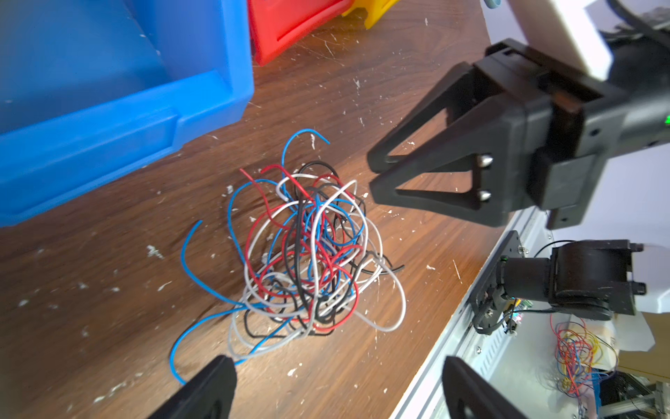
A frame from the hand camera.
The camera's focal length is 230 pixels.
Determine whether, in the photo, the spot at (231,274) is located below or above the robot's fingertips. Above
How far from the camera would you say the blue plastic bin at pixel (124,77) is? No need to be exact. 138 millimeters
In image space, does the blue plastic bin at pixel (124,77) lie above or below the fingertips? Above
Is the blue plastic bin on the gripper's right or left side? Left
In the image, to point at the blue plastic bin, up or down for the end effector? Up
